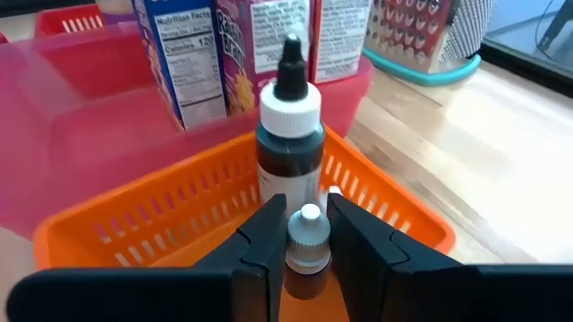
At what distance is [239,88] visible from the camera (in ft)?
0.673

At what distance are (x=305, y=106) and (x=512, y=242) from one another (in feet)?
0.555

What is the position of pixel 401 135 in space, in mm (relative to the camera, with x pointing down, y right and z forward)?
(-21, 104, 260)

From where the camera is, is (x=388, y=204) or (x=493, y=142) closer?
(x=388, y=204)

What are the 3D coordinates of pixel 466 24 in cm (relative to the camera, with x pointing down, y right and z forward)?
(-13.9, 18.6, 29.7)

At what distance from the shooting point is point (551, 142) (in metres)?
0.254

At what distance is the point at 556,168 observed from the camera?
231 millimetres

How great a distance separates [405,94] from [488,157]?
4.11 inches

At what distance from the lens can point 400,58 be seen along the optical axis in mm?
331

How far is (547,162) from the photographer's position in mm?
236

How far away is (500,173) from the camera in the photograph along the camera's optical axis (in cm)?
22.8

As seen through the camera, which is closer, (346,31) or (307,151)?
(307,151)

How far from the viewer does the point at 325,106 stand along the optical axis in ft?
0.697

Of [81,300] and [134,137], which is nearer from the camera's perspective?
[81,300]

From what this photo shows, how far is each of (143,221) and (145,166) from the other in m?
0.029

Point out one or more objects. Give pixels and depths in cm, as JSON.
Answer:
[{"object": "larger dark dropper bottle", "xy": [288, 134], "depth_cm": 12.7}, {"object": "white cap", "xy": [307, 240], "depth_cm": 9.1}]

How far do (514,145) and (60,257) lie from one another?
12.87 inches

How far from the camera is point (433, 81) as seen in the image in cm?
31.5
